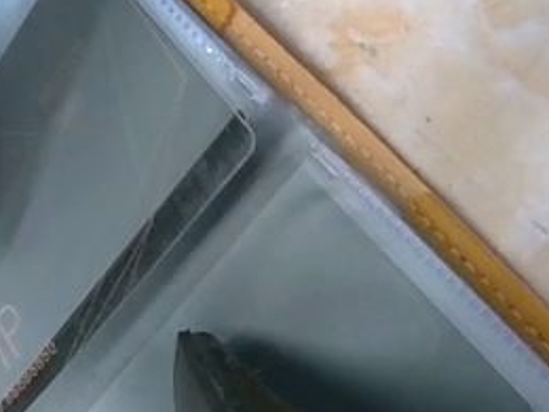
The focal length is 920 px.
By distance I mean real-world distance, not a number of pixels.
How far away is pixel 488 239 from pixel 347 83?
33mm

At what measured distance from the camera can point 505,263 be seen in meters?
0.140

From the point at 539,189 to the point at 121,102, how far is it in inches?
2.80

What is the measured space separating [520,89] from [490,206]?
1.7 centimetres

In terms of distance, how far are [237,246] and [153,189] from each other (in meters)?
0.019

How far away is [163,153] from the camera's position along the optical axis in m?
0.159

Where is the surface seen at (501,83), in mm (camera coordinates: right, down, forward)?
(32, -18, 142)

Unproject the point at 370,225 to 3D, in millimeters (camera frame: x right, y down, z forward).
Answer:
(14, 3, 143)

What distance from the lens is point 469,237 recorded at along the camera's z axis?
5.58 inches

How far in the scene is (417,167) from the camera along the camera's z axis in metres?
0.147

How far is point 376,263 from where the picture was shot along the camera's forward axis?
14.2cm

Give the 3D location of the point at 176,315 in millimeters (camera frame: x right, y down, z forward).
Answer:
(-17, 19, 158)

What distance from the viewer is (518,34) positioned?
141mm

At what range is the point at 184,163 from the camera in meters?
0.157

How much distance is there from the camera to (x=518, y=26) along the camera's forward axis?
141 millimetres

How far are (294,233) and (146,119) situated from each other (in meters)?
0.035

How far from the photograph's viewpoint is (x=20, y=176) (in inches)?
6.85

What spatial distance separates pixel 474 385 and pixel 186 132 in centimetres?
6.1
